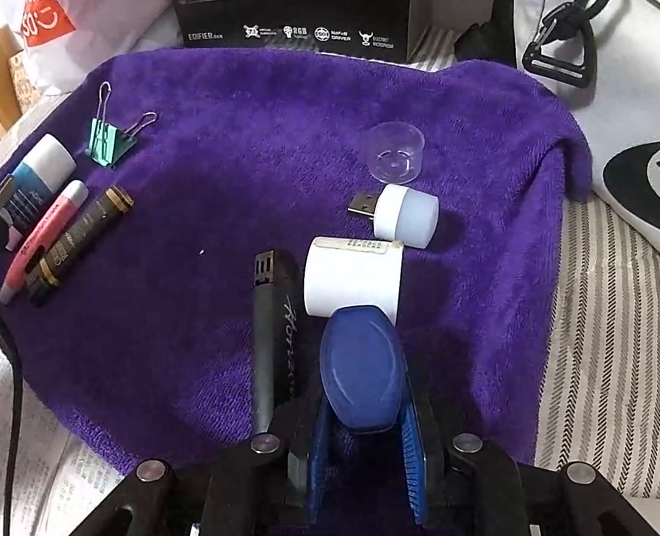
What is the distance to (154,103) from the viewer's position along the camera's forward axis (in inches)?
9.12

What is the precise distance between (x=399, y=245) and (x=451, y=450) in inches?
2.68

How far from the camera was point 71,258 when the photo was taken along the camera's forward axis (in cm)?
16.3

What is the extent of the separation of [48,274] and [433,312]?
7.49 inches

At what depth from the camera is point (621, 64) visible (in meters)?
0.10

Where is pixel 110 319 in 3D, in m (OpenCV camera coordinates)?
(-0.102, 0.023, 0.150)

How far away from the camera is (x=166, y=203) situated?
0.593ft

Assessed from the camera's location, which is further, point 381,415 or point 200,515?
point 381,415

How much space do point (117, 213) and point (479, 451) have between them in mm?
195

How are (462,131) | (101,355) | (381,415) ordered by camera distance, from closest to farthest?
(381,415) → (101,355) → (462,131)

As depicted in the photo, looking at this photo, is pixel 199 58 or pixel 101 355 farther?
pixel 199 58

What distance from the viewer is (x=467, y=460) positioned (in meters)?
0.07

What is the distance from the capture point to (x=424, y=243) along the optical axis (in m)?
0.14

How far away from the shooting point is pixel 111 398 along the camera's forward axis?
0.425 feet

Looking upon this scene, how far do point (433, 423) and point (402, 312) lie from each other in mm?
59

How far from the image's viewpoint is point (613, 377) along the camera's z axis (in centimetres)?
11.7

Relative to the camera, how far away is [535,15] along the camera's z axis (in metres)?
0.13

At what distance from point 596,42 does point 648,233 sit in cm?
9.7

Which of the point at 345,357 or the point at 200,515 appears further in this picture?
the point at 345,357

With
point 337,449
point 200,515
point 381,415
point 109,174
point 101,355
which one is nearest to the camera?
point 200,515

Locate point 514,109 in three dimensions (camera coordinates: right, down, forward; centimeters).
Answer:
(8.4, -7.5, 14.8)

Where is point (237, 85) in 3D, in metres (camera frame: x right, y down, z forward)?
(-0.059, -0.113, 0.209)

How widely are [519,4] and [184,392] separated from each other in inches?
9.34
